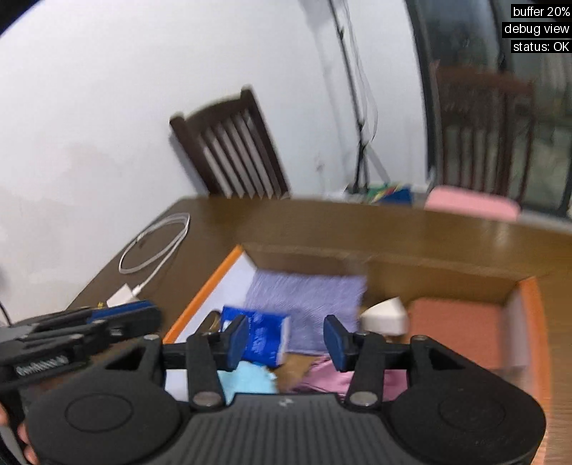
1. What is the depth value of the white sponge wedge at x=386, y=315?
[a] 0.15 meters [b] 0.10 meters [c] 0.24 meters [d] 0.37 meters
[c]
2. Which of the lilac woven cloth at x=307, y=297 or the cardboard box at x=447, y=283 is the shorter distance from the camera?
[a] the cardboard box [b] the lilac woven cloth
[a]
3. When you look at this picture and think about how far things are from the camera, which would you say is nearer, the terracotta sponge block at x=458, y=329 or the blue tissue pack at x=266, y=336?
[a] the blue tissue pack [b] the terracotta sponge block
[b]
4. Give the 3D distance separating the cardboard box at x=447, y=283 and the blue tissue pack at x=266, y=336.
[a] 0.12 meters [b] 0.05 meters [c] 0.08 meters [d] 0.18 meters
[d]
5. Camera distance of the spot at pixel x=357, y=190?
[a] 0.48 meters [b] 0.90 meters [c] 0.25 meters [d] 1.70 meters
[d]
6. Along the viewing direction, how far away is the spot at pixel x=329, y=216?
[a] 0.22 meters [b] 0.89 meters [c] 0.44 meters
[c]
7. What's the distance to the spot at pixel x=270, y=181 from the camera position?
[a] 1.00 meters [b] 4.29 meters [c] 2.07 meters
[a]
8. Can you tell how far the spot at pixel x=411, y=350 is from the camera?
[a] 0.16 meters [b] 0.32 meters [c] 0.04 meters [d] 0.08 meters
[d]
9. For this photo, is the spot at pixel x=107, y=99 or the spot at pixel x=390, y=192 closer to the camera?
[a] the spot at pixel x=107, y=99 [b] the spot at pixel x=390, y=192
[a]
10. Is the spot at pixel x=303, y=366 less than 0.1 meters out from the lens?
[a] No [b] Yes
[a]
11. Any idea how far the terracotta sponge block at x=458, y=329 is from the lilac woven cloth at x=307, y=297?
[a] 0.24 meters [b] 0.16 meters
[b]
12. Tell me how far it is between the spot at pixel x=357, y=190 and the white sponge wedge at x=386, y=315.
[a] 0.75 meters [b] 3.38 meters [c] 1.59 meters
[c]
